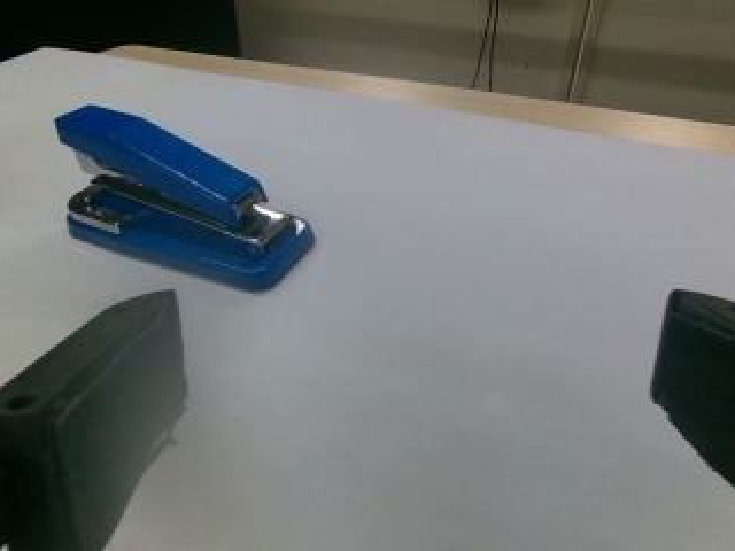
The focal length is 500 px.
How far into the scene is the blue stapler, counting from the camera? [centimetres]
24.0 cm
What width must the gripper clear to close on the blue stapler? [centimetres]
5.7 cm
